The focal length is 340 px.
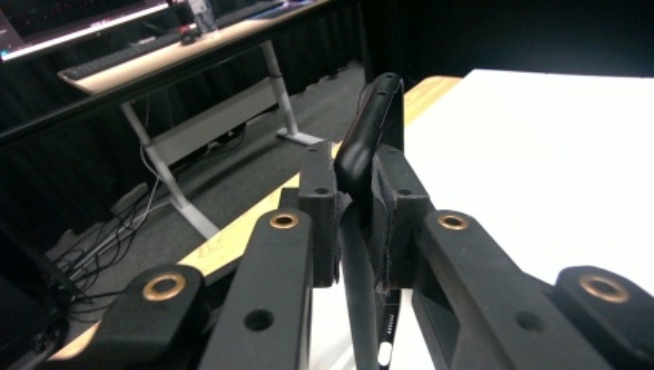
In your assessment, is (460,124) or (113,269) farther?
(113,269)

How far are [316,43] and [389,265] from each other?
2596 millimetres

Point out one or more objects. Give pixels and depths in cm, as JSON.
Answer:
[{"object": "case", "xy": [369, 131], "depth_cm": 12.2}]

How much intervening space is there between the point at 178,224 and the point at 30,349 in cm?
67.3

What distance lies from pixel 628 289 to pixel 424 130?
487mm

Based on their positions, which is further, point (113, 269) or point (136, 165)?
point (136, 165)

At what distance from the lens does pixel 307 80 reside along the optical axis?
2511 millimetres

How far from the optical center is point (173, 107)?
175.9 centimetres

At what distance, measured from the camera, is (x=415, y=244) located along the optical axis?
3.32 inches

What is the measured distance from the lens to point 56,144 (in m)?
1.540

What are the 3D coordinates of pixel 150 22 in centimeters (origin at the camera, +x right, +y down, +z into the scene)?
(-73.9, -68.4, 139.2)

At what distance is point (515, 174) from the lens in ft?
1.305

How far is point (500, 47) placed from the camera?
1.185 metres

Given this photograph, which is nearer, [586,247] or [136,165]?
[586,247]

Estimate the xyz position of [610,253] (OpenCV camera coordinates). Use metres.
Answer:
(0.249, 0.060, 0.292)

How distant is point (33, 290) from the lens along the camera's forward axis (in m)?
1.138

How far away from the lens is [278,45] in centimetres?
223.9

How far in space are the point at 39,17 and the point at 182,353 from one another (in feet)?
5.048
